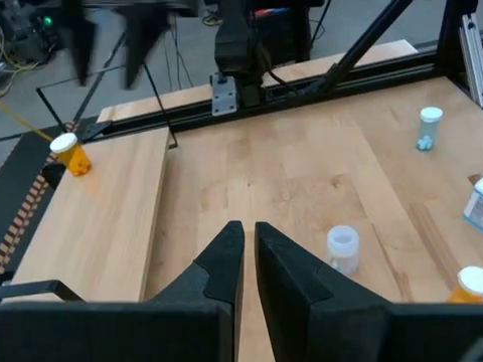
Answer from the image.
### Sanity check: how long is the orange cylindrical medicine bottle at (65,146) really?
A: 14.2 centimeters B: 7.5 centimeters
B

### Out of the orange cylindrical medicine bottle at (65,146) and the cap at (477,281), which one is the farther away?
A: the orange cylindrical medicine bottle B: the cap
A

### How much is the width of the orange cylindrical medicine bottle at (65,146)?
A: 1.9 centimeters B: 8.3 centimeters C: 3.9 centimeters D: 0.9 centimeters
C

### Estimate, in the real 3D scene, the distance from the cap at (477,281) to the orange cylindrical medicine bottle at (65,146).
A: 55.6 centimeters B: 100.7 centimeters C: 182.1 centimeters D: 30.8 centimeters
A

